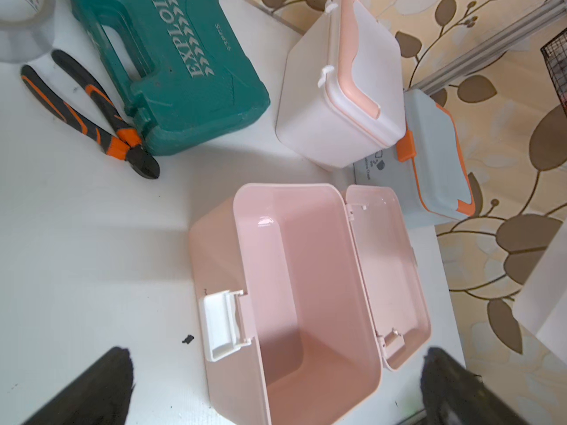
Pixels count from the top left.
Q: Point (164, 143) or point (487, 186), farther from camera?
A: Point (487, 186)
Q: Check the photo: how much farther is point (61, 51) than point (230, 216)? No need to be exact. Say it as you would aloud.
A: Four centimetres
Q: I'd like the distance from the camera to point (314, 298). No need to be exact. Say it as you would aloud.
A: Forty-one centimetres
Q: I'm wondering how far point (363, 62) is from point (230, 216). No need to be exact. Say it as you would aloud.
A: Thirty-one centimetres
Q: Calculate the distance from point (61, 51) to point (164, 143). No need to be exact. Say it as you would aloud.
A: Fourteen centimetres
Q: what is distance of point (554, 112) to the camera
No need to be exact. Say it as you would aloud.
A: Sixty-five centimetres
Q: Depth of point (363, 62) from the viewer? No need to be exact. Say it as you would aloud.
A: Forty-two centimetres
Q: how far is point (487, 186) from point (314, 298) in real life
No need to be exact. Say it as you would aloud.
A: Sixty centimetres
